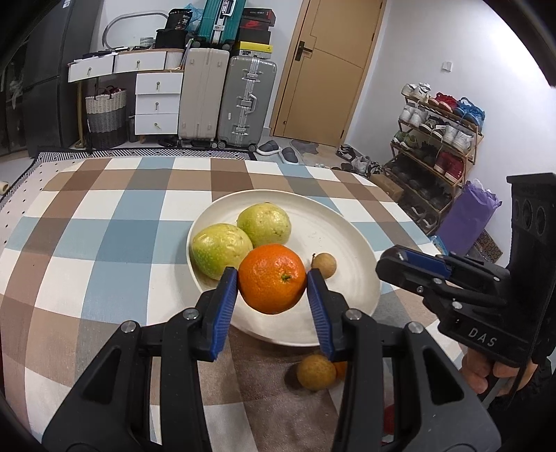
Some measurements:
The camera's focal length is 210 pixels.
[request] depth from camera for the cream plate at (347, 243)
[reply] Depth: 284 mm.
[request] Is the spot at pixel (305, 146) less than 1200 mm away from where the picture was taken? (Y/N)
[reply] N
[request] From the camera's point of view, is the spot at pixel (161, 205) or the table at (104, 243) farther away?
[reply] Looks like the spot at pixel (161, 205).
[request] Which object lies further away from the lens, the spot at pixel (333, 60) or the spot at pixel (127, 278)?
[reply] Farther: the spot at pixel (333, 60)
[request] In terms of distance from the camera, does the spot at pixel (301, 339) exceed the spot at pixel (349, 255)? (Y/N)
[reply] N
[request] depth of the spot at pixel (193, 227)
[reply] Its depth is about 221 mm.
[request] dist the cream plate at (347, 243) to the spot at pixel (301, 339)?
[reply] About 160 mm apart.
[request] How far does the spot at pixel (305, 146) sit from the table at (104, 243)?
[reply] I'd say 2293 mm.
